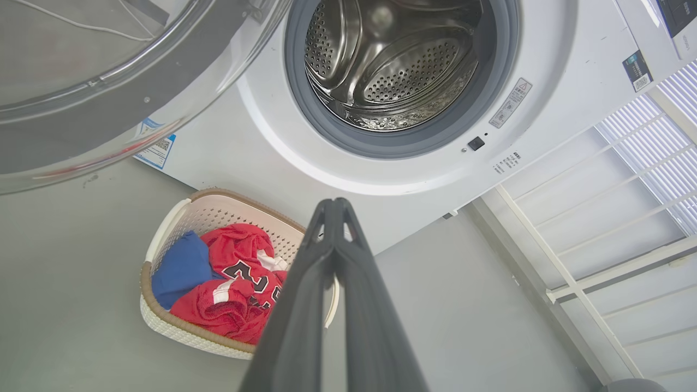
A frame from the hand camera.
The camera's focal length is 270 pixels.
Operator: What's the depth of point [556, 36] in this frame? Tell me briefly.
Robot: The range from the camera to point [556, 36] is 353 millimetres.
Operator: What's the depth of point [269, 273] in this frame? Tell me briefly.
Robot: The range from the camera to point [269, 273] is 515 millimetres.
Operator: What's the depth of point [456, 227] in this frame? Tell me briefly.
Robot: The range from the camera to point [456, 227] is 1481 millimetres.
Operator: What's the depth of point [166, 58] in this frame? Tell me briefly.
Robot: The range from the camera to point [166, 58] is 250 millimetres.
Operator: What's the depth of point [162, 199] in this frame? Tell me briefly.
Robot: The range from the camera to point [162, 199] is 542 millimetres.
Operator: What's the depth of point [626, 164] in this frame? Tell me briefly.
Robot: The range from the camera to point [626, 164] is 1397 millimetres.
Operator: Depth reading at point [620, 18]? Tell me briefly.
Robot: Seen from the camera, point [620, 18] lies at a depth of 326 millimetres.
